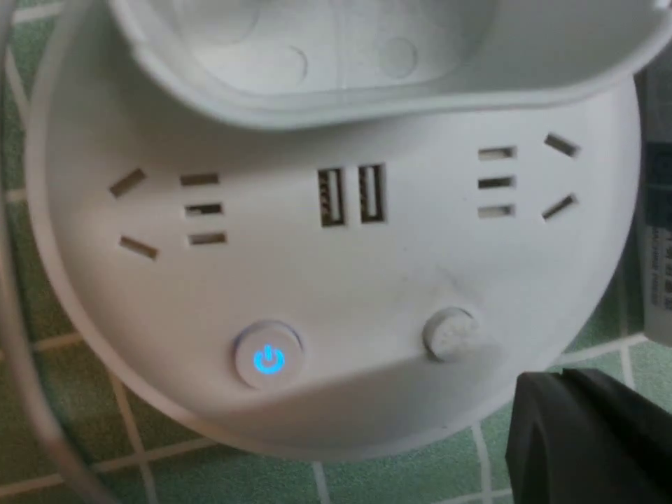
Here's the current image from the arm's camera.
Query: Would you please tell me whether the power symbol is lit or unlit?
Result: Lit, glowing blue
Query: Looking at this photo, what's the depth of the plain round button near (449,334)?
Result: 144 mm
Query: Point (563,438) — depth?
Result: 95 mm
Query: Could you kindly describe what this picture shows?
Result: A rounded white power strip with sockets, two USB ports, a glowing blue power symbol and a plain round button sits on a green checked surface, with a pale container-like part above the sockets and a dark object at the lower right.
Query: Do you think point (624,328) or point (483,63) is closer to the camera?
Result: point (483,63)
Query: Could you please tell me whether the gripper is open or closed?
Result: I can't tell, because only a dark part that may be the gripper is visible at the lower right edge.
